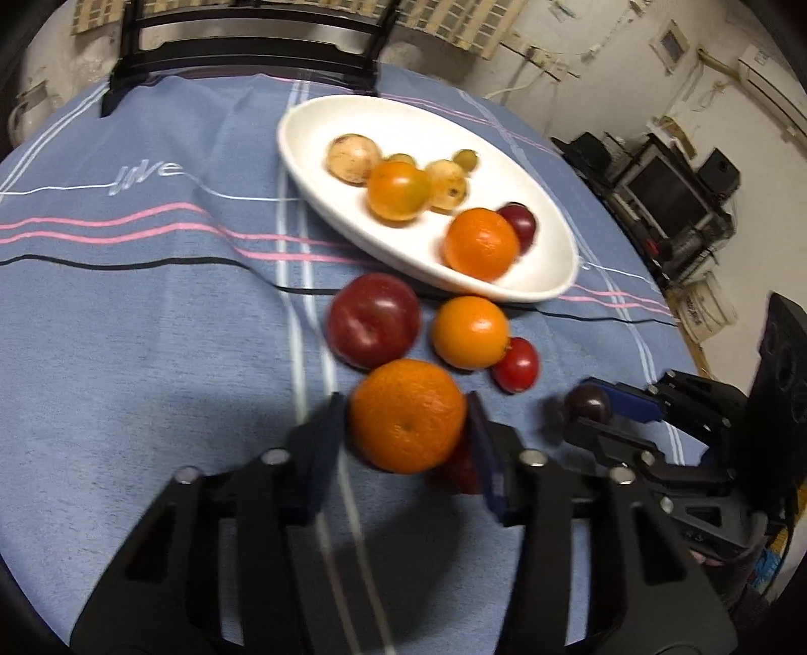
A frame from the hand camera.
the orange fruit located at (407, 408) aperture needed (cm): 4
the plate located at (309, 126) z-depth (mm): 198
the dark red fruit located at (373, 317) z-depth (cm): 12
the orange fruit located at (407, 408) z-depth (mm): 101
